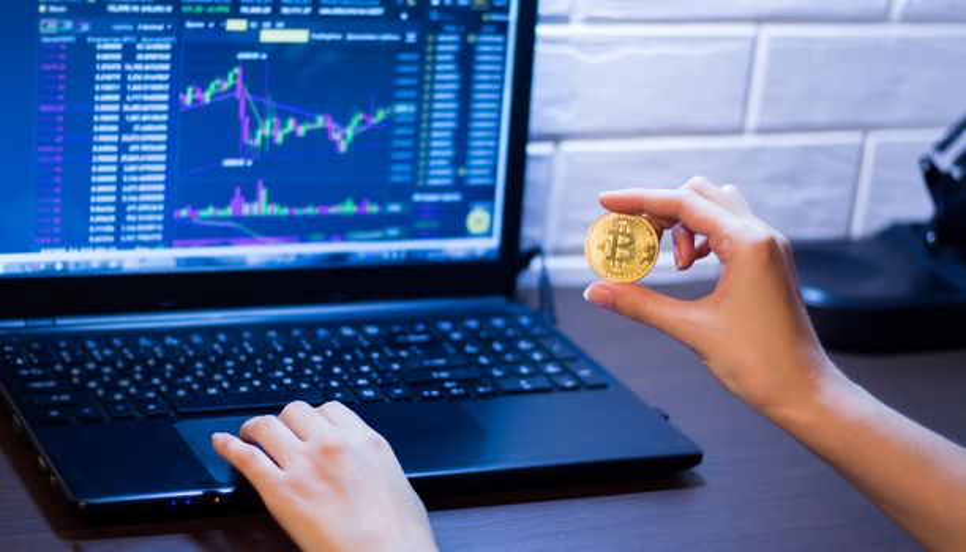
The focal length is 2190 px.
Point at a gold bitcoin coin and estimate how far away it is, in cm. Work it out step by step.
Location: (622, 246)
Endpoints: (584, 248), (658, 246)
Apparent size = √((658 − 584)² + (248 − 246)²) = 74 px
Physical size ≈ 4.1 cm
Depth = focal length × physical size ÷ apparent size = 2190 × 4.1 ÷ 74 = 121.3 cm
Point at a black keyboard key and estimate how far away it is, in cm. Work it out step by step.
Location: (243, 401)
Endpoints: (171, 404), (332, 393)
Apparent size = √((332 − 171)² + (404 − 393)²) = 161 px
Physical size ≈ 9.0 cm
Depth = focal length × physical size ÷ apparent size = 2190 × 9.0 ÷ 161 = 122.4 cm
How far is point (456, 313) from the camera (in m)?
1.395
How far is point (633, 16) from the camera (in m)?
1.491
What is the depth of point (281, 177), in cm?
134.2
